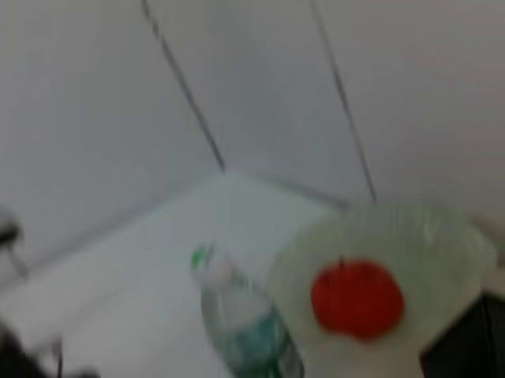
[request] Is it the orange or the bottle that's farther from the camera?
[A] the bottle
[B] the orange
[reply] B
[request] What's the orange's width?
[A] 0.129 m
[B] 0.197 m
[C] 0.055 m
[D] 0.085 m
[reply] D
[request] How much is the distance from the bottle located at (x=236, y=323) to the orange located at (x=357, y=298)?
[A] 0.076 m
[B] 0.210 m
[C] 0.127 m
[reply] C
